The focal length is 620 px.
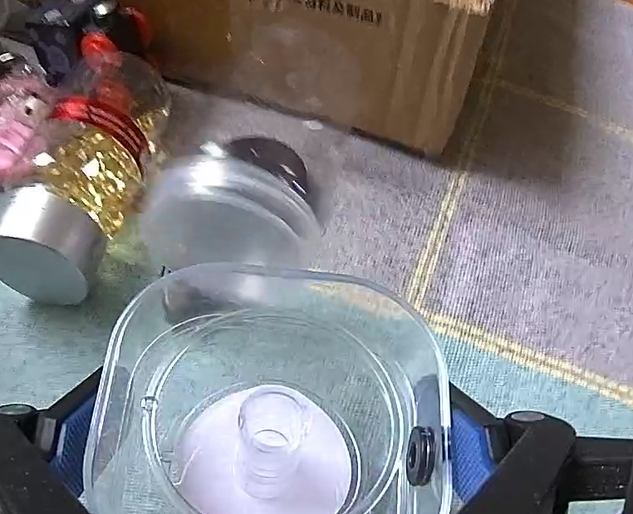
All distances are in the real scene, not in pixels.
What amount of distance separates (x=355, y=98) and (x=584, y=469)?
0.630ft

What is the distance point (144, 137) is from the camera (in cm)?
21.9

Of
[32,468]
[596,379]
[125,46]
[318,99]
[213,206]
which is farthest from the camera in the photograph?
[318,99]

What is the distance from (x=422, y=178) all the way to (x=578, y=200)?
0.075m

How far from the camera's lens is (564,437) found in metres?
0.089

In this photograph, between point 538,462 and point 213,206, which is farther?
point 213,206

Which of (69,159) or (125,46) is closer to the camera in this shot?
(69,159)

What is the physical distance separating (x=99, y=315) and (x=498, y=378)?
14.2 cm

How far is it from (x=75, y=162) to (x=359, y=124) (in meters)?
0.122

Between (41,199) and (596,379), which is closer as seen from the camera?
(41,199)

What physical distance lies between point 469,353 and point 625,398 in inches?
2.57

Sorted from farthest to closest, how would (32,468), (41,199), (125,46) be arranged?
(125,46) > (41,199) > (32,468)

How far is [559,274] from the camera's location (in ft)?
0.781

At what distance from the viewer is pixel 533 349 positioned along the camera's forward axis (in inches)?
8.56

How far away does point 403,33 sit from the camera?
218 mm

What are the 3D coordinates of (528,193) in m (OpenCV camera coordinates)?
(0.094, -0.027, 0.262)

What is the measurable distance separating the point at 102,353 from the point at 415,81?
153 mm

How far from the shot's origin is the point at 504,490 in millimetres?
73

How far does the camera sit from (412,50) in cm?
22.1

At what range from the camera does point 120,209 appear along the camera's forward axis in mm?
211

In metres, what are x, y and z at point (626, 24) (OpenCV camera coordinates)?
(0.218, -0.159, 0.370)

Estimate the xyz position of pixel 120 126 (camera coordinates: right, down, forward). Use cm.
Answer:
(-6.9, -4.6, 20.7)

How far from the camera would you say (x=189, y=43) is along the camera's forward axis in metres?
0.256
